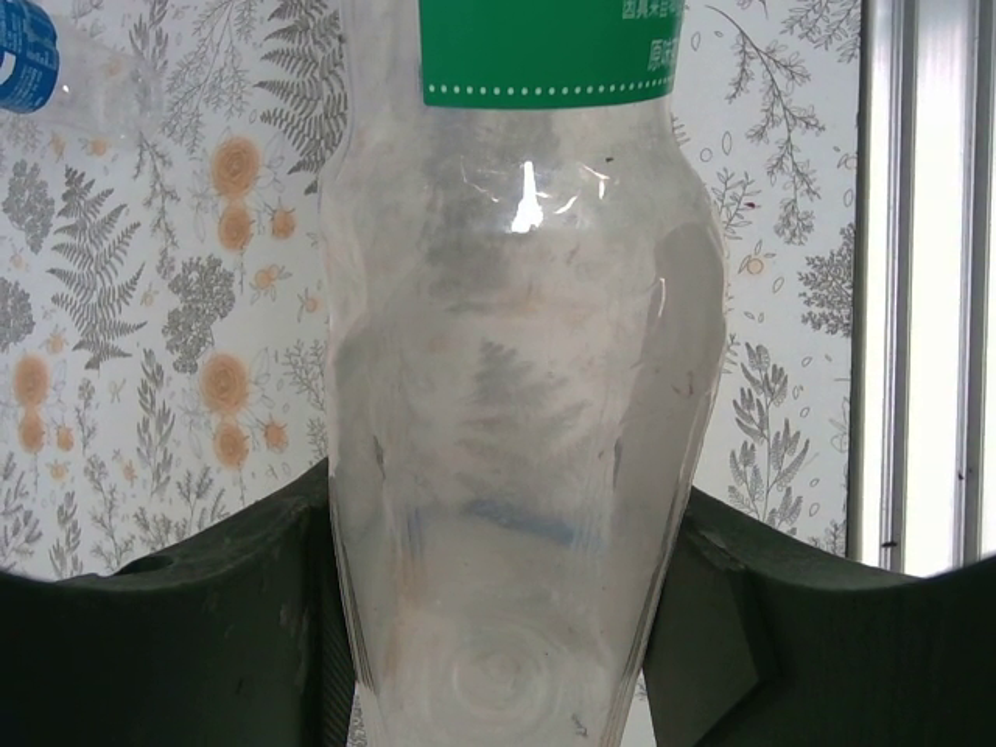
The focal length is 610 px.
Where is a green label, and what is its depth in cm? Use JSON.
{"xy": [492, 53], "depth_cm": 6.0}
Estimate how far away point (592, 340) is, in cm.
7.2
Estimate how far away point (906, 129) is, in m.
0.283
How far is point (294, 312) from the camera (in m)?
0.397
